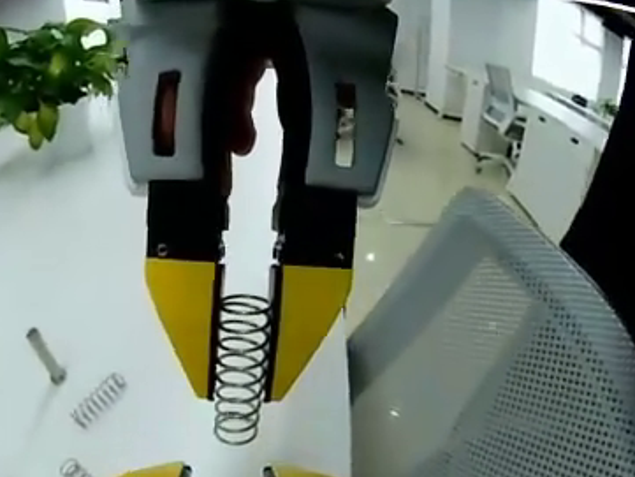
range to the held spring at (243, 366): 11 cm
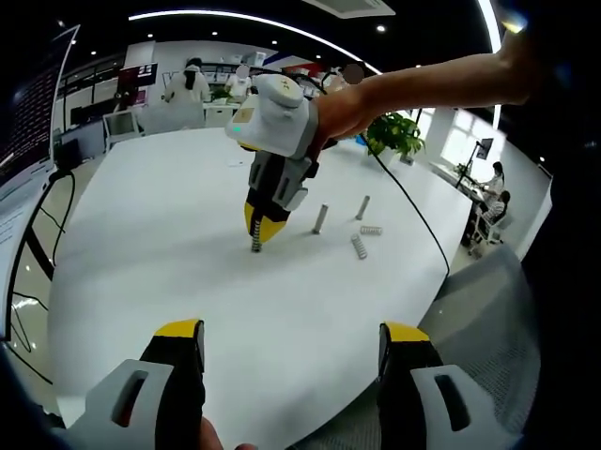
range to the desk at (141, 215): 29 cm
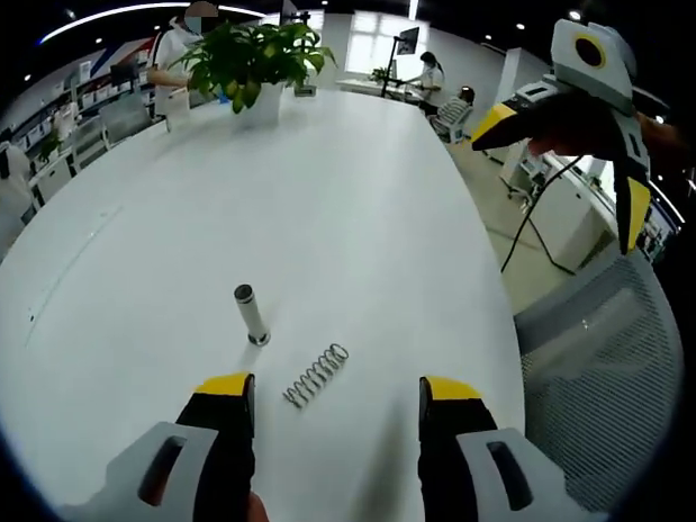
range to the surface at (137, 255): 19 cm
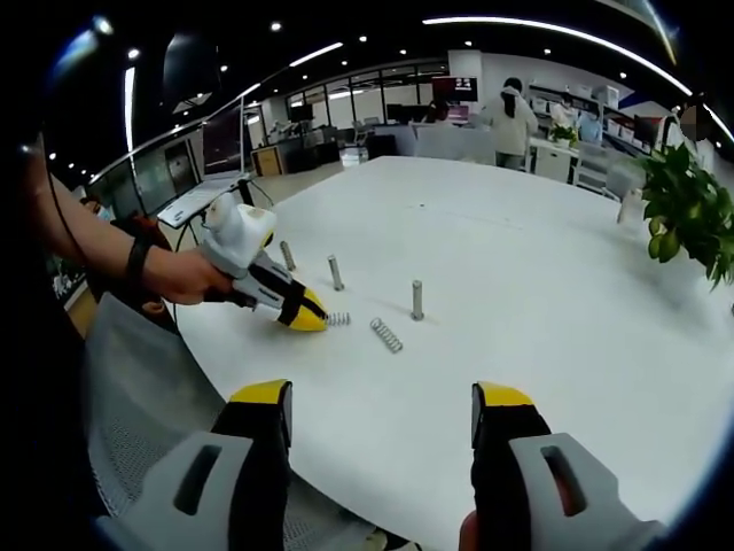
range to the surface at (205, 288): 22 cm
